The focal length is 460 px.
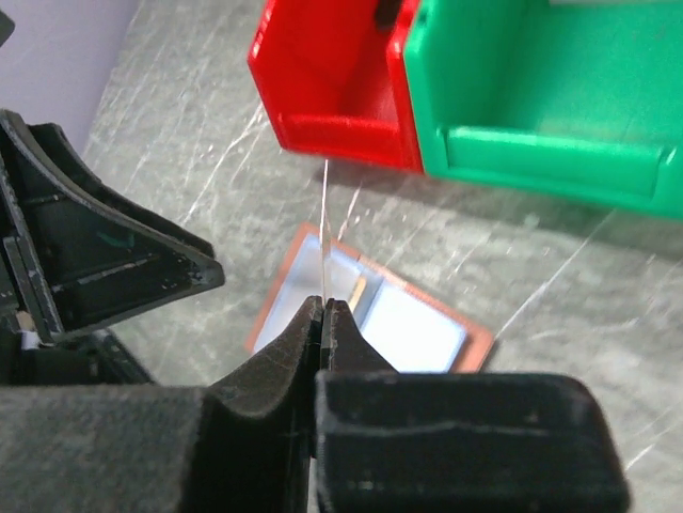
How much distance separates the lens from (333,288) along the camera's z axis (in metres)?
0.302

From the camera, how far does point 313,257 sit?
322 millimetres

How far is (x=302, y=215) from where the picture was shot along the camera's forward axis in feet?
1.111

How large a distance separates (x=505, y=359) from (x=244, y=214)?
9.37 inches

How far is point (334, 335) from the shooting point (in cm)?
10.8

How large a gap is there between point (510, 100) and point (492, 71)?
0.065ft

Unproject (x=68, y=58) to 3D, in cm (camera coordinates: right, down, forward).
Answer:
(-35.9, -26.0, 60.5)

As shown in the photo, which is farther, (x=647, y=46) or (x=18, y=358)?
(x=18, y=358)

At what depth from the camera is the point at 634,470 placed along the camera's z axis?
0.187 metres

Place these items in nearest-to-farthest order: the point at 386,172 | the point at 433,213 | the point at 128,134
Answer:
the point at 433,213 < the point at 386,172 < the point at 128,134

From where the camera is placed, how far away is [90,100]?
0.636 metres

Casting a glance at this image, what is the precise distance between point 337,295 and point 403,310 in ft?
0.166

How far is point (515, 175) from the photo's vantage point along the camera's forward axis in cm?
20.9

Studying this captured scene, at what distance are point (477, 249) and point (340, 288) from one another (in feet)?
0.297

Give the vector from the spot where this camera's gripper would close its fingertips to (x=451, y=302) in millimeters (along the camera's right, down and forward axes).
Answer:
(65, 7, 103)

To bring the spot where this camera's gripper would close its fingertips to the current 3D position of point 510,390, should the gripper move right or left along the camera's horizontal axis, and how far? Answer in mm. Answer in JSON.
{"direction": "right", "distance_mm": 16}

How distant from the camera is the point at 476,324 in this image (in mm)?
241

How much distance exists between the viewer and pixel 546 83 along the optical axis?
242 mm

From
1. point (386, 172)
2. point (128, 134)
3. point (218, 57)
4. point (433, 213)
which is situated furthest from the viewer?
point (128, 134)

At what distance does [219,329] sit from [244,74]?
9.17 inches

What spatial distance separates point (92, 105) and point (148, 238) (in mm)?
526

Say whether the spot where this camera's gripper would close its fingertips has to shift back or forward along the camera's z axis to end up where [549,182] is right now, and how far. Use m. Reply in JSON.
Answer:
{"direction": "forward", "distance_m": 0.050}

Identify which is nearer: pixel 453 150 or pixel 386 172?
pixel 453 150

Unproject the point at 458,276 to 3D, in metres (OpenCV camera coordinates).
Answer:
(0.064, 0.011, 0.253)

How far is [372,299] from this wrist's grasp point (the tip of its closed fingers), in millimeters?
131

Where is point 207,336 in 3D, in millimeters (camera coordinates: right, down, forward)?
(-109, 65, 379)

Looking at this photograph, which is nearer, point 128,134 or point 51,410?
point 51,410
